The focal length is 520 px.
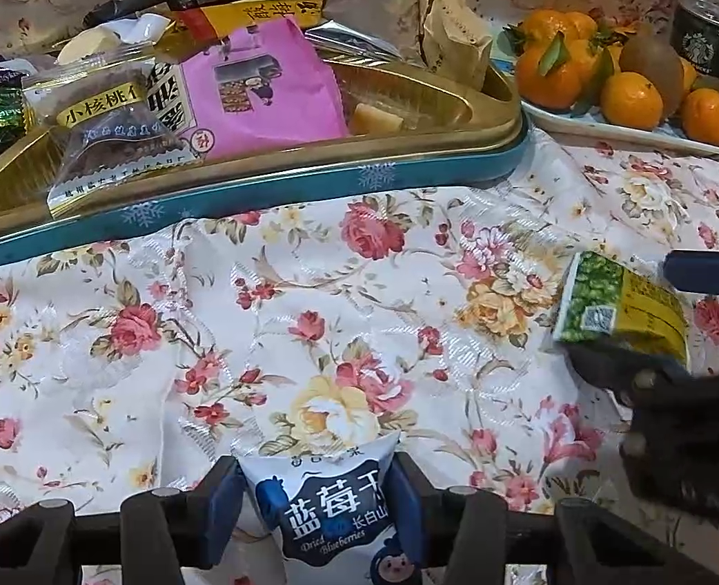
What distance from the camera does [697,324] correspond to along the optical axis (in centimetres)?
20.4

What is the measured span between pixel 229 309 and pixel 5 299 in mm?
105

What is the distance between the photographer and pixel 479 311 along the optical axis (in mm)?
200

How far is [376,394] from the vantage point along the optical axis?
0.176m

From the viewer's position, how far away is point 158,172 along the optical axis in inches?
7.62

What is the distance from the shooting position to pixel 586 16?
32.8cm

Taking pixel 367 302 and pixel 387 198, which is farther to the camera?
pixel 387 198

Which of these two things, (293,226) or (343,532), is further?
(293,226)

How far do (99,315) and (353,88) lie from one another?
0.505 ft

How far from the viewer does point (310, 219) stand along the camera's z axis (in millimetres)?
211

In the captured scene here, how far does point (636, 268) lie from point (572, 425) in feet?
0.280

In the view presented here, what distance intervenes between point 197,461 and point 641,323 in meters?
0.167

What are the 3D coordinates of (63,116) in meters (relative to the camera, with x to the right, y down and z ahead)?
(-0.120, -0.077, 0.179)

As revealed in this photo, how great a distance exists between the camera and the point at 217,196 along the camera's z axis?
0.663ft

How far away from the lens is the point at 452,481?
0.159 meters

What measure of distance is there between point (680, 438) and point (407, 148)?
0.156 metres

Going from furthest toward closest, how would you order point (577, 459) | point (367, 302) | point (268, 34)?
1. point (268, 34)
2. point (367, 302)
3. point (577, 459)

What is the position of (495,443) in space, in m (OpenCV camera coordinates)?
(0.047, 0.050, 0.167)

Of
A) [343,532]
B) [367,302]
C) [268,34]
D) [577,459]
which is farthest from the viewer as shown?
[268,34]

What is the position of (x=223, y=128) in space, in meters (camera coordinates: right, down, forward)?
(-0.056, -0.071, 0.205)

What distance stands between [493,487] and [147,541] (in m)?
0.118

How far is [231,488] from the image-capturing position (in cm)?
12.3
